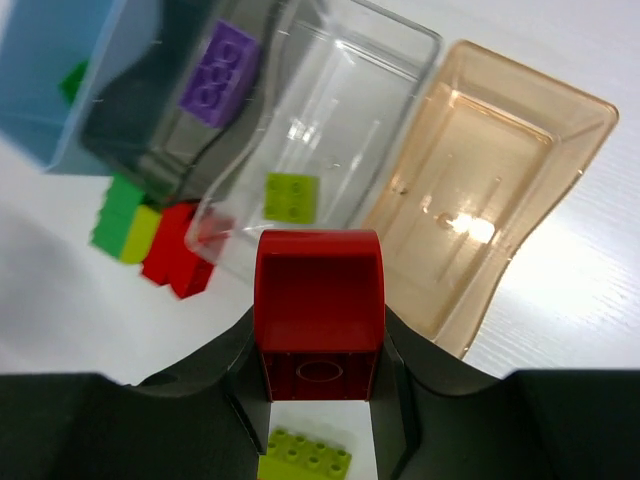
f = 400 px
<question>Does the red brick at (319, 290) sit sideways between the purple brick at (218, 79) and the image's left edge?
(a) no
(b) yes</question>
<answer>a</answer>
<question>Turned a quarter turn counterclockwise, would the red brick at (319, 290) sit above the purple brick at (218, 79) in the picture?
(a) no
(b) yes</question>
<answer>b</answer>
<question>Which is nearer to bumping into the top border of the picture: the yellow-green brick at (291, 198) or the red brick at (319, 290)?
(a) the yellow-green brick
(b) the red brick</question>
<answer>a</answer>
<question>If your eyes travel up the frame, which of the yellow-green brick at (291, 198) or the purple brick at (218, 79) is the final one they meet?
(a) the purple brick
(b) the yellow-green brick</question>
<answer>a</answer>
